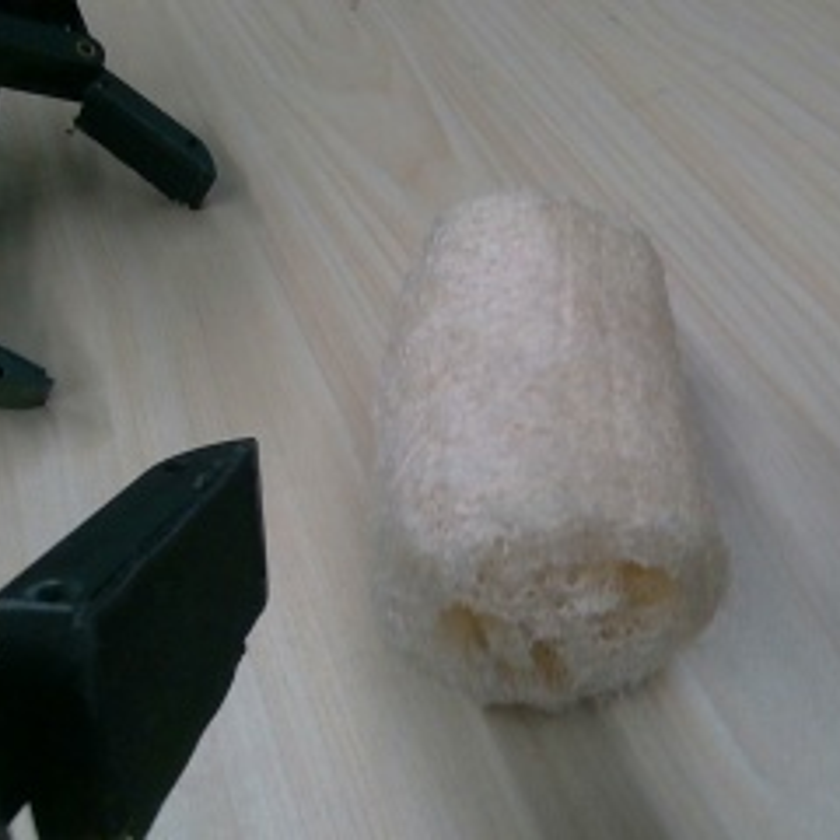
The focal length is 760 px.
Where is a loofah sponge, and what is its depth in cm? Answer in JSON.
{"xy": [551, 551], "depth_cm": 11.6}
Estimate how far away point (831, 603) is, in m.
0.16
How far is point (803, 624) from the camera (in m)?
0.16
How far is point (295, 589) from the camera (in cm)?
17.5
